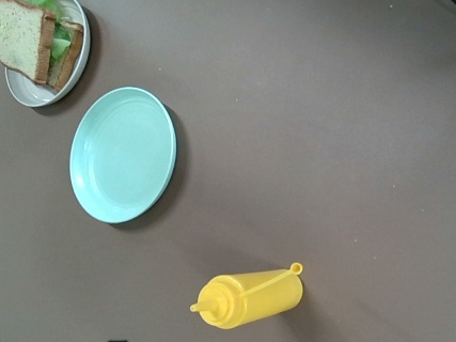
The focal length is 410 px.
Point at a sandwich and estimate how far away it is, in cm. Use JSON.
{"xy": [37, 44], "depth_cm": 63.3}
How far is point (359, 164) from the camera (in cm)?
47.1
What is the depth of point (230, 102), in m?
0.55
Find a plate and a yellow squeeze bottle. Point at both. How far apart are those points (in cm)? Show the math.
Plate: pixel (123, 152), depth ≈ 61.4 cm
Yellow squeeze bottle: pixel (234, 300), depth ≈ 35.4 cm
Difference across the image ≈ 25.1 cm
Depth difference = 61.4 - 35.4 = 26.0 cm
Straight-line distance = √(difference across the image² + depth difference²) = √(25.1² + 26.0²) = 36.1 cm
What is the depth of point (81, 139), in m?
0.64
